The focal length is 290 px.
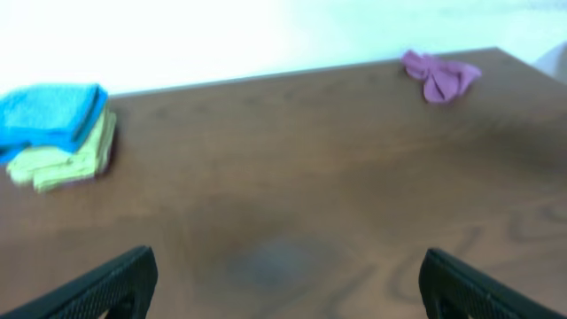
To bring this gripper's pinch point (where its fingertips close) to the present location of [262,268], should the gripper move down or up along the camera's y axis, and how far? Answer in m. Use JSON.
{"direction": "down", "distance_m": 0.114}

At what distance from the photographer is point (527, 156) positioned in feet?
1.887

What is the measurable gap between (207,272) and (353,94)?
1.699ft

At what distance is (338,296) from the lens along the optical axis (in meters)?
0.370

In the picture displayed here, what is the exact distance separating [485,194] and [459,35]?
60.4 centimetres

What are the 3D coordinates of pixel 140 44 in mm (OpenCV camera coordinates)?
(-320, -254, 629)

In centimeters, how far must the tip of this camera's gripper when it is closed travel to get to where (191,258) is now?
34.2

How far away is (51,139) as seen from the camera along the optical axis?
1.352 ft

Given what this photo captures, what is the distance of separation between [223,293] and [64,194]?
312 mm

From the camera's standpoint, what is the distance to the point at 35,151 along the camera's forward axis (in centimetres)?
42.5

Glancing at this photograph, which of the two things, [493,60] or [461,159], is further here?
[493,60]

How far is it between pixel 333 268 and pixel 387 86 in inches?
20.36

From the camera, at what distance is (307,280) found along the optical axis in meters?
0.383

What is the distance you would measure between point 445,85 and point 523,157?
0.235 meters

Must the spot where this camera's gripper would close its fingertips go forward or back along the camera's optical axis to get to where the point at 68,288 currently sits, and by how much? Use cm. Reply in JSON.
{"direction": "back", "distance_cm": 3.1}

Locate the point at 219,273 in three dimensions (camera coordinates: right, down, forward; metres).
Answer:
(-0.089, 0.152, 0.383)

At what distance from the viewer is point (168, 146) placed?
543 millimetres

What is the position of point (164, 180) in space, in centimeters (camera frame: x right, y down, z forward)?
(-20.6, 3.5, 48.8)

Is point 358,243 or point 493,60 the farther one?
point 493,60

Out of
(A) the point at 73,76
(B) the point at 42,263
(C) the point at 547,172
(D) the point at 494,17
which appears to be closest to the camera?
(B) the point at 42,263

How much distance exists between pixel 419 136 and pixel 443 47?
463mm

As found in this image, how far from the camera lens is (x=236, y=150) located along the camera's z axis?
0.547 m

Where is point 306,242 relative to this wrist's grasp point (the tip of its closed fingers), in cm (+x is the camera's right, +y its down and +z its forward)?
(3.1, 8.7, 32.6)

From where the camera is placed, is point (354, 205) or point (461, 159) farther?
point (461, 159)

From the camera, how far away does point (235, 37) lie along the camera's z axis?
681 mm

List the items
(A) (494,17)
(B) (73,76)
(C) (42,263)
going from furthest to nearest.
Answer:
(A) (494,17) > (B) (73,76) > (C) (42,263)

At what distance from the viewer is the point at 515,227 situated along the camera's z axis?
0.456 metres
